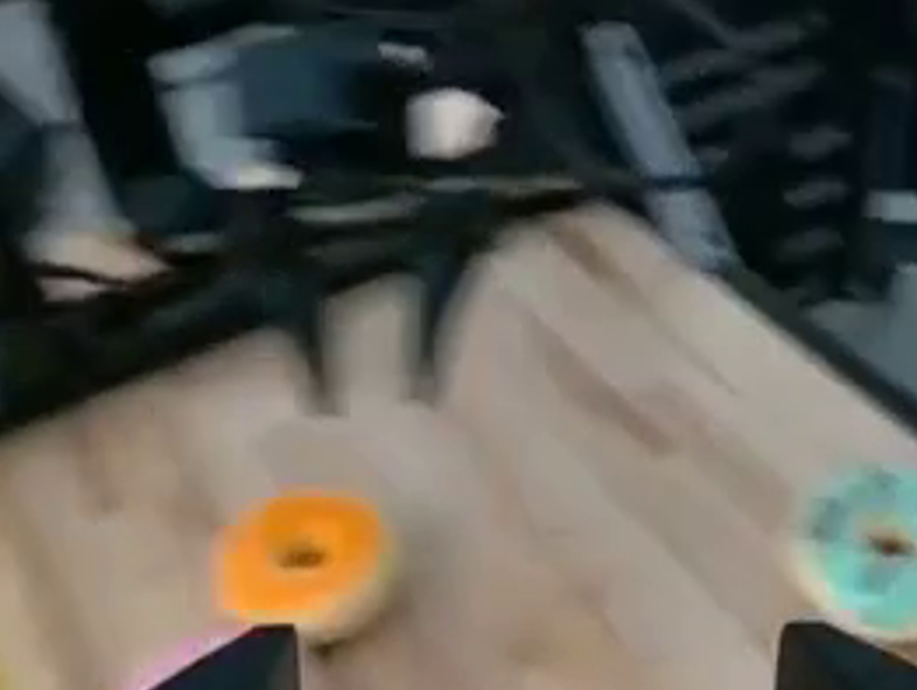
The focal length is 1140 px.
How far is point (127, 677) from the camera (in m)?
0.50
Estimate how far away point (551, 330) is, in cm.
62.4
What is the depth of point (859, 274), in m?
0.86
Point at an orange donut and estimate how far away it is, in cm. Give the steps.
Pixel: (306, 555)
Edge pixels: (215, 567), (393, 567)
Size in pixels = 393 − 215 = 178 px
Physical size ≈ 8.0 cm
Distance = focal length × physical size / size in pixels = 1140 × 8.0 / 178 = 51.2 cm
